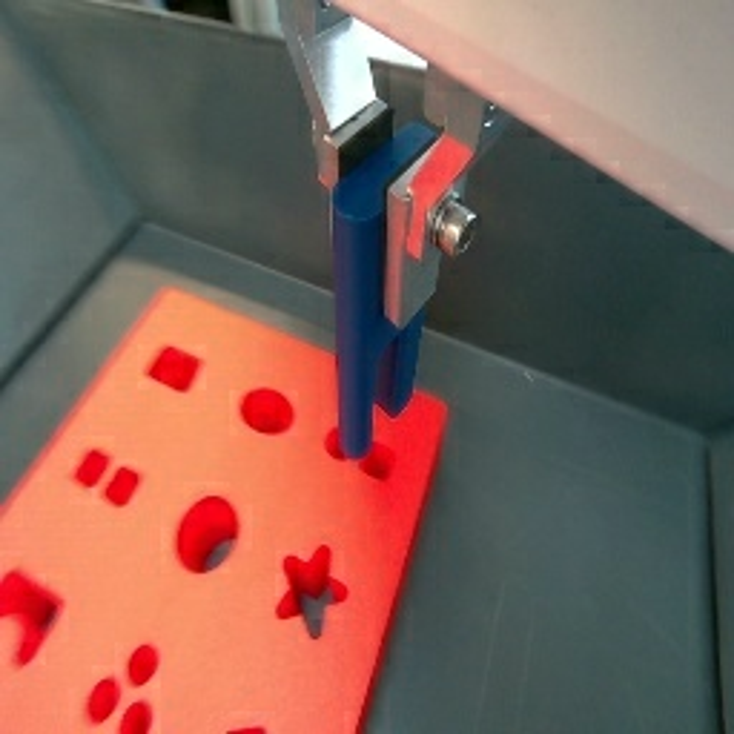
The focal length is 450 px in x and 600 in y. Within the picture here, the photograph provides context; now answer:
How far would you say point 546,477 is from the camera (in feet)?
1.054

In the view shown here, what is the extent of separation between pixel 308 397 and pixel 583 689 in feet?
0.692

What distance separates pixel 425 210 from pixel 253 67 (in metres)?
0.297

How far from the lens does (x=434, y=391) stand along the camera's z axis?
0.359 m

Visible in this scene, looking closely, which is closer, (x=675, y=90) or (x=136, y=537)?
(x=675, y=90)

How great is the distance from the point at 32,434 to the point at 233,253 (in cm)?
20.4

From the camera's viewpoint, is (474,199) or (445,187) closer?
(445,187)

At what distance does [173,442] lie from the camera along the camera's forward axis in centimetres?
28.5

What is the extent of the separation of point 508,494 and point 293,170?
0.258 m

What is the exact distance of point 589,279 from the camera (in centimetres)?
31.8

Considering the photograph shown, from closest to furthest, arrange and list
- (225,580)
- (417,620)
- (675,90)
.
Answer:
(675,90)
(225,580)
(417,620)

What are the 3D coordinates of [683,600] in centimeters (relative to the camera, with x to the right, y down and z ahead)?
(20.4, 11.0, 27.8)

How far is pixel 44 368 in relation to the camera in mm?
382

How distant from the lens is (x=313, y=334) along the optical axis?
15.41 inches

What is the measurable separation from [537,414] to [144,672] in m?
0.290

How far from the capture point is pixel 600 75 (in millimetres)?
62

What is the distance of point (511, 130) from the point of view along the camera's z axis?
0.985 ft

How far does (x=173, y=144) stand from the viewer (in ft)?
1.344

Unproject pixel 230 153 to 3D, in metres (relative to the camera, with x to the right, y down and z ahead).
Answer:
(-0.112, -0.141, 0.392)

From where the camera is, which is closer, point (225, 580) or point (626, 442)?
point (225, 580)

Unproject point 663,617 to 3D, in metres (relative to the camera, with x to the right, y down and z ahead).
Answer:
(0.188, 0.117, 0.274)

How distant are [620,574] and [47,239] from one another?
1.676 feet

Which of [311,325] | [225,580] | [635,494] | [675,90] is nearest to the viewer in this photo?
[675,90]
